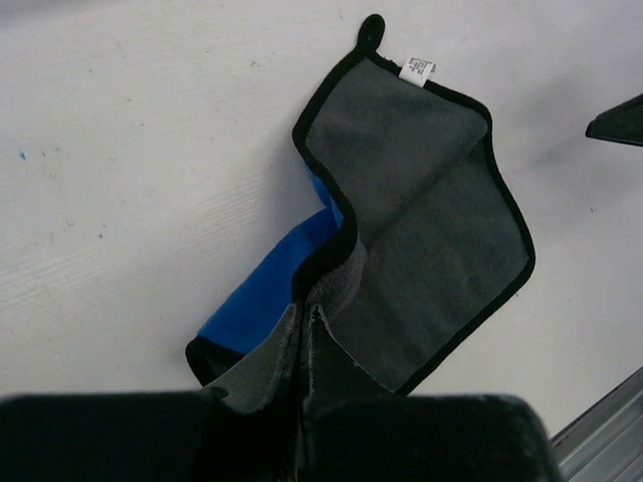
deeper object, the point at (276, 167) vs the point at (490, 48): The point at (490, 48)
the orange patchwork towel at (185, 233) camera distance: No orange patchwork towel visible
